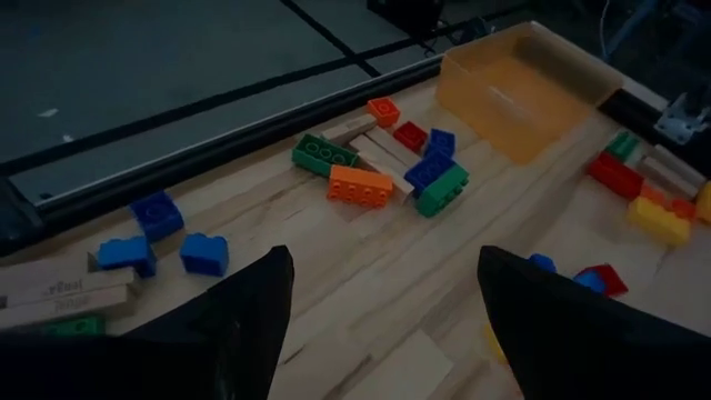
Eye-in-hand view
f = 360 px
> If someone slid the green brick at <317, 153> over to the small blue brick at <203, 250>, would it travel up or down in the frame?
down
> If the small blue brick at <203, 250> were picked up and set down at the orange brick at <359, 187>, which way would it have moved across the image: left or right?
right
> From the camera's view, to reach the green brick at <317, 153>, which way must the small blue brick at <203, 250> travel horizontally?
right
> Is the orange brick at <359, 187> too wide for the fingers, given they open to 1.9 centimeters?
yes
